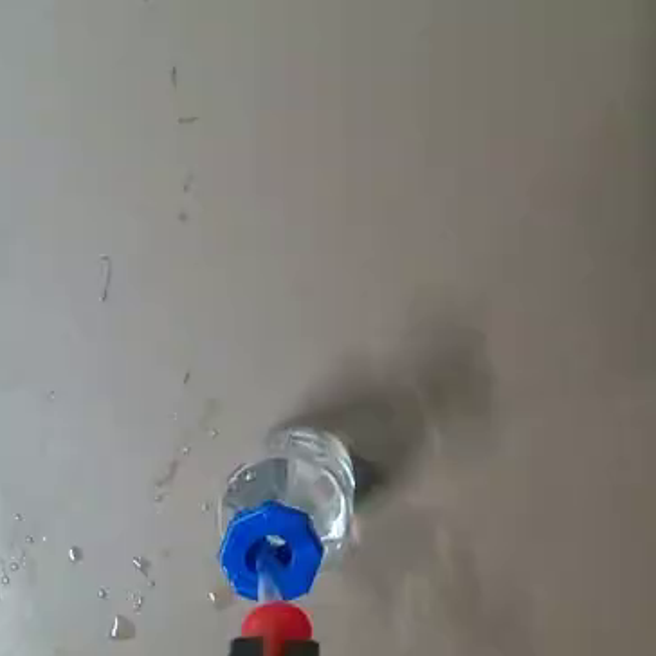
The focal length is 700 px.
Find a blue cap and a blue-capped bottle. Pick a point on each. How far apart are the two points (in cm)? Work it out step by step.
Blue cap: pixel (271, 539), depth ≈ 24.3 cm
Blue-capped bottle: pixel (287, 500), depth ≈ 25.4 cm
Gap across the image ≈ 1.4 cm
Depth gap = 25.4 - 24.3 = 1.1 cm
Straight-line distance = √(gap across the image² + depth gap²) = √(1.4² + 1.1²) = 1.8 cm
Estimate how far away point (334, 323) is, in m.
0.327
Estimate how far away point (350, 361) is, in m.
0.330
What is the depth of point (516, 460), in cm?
33.6
